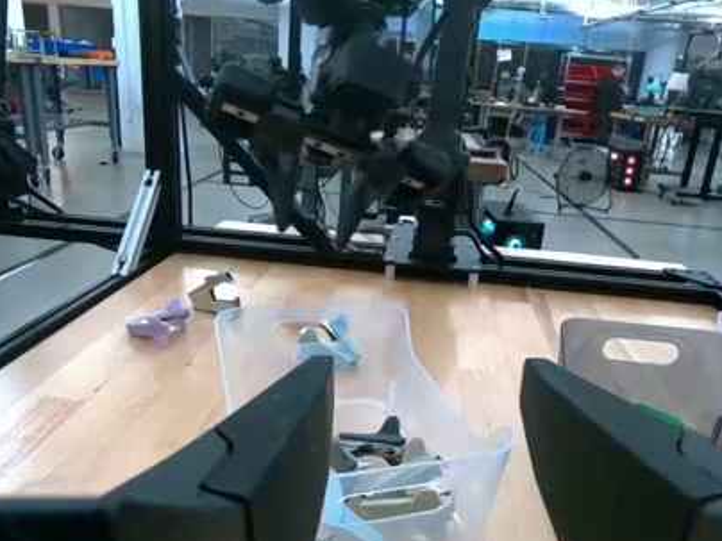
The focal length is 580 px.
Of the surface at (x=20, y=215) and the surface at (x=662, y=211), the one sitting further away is the surface at (x=662, y=211).
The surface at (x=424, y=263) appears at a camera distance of 75.0 cm.
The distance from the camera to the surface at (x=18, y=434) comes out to 39.4 cm.
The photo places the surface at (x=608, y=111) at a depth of 451.2 cm.
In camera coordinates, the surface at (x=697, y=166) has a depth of 479.5 cm.
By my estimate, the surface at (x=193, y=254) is 79.2 cm from the camera.
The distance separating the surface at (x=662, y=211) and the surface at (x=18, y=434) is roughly 469.2 cm.
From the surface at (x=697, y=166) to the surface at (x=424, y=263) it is 497.1 cm.
